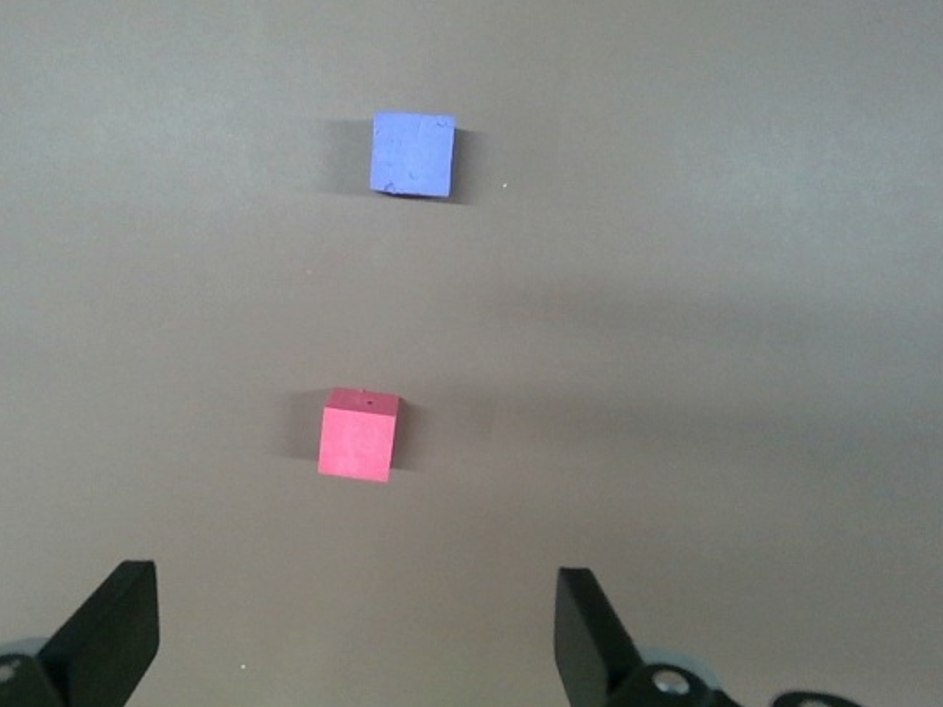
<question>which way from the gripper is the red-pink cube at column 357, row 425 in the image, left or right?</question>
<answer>left</answer>
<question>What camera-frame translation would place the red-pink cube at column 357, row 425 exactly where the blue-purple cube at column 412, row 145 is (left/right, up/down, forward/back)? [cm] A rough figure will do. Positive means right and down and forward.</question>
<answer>5, -22, -5</answer>
